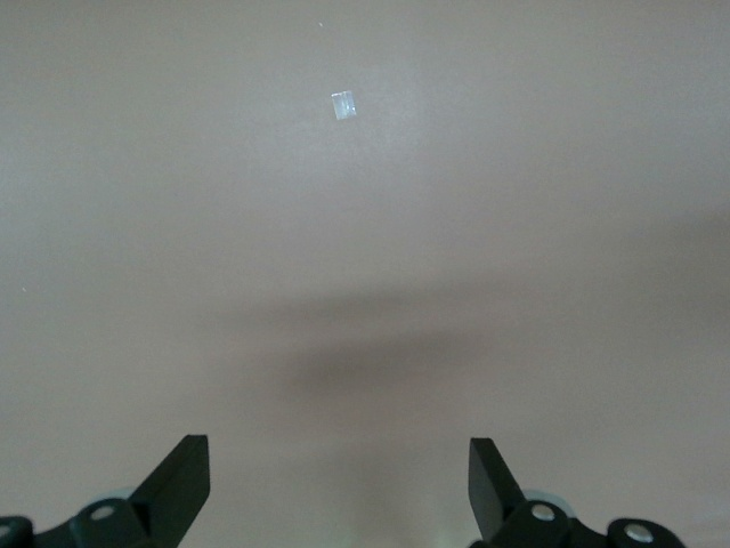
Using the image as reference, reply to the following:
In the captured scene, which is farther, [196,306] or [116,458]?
[116,458]

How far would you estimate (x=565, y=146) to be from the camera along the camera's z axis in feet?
1.735

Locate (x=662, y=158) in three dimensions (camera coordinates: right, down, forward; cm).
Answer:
(35.6, -14.7, 53.2)

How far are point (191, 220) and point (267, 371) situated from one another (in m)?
0.215

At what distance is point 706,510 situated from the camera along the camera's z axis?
24.35 inches

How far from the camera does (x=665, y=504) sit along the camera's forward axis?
2.022 ft

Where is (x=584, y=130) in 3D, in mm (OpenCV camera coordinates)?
(259, -177, 526)

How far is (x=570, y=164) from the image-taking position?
533mm

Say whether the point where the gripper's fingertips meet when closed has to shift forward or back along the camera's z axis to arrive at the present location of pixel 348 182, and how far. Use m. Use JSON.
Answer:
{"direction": "forward", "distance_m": 0.372}

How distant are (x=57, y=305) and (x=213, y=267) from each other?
211mm

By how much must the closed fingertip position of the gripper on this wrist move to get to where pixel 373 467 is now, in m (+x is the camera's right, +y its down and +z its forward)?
(0.017, 0.196, 0.441)

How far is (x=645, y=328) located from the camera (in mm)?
570

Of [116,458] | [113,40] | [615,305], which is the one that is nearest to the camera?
[113,40]

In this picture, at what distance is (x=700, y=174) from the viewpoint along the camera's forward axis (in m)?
0.535

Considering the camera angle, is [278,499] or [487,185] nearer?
[487,185]

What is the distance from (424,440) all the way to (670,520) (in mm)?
371

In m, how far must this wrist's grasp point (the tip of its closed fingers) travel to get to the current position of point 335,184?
0.414

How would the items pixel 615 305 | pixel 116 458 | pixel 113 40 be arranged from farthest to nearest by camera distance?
pixel 116 458, pixel 615 305, pixel 113 40

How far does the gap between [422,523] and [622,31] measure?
0.677m

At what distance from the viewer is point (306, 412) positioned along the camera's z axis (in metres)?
0.590

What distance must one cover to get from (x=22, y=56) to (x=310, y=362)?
494 millimetres

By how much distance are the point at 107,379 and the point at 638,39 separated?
30.66 inches

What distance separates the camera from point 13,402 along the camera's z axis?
0.587 metres

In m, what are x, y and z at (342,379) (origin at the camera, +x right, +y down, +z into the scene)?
(-0.034, 0.132, 0.582)

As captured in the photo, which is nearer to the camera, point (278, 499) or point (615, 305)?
point (615, 305)

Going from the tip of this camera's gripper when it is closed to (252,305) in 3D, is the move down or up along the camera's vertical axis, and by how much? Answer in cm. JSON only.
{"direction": "up", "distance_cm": 2.9}

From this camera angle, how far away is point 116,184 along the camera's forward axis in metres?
0.536
